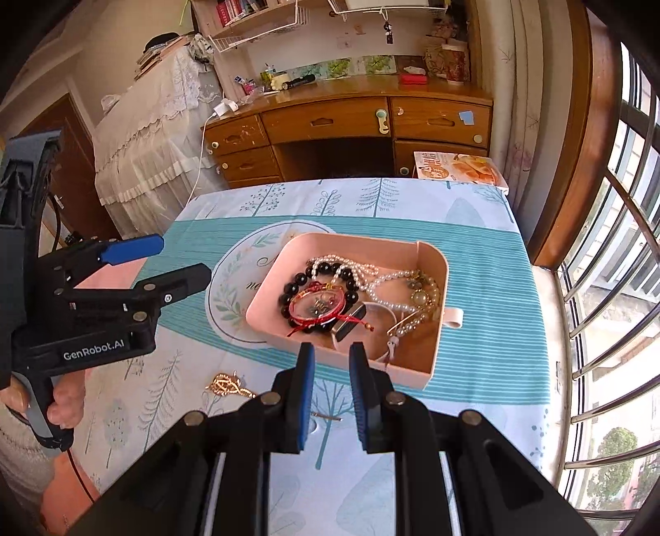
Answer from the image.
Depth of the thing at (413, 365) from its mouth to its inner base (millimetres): 45
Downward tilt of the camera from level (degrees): 49
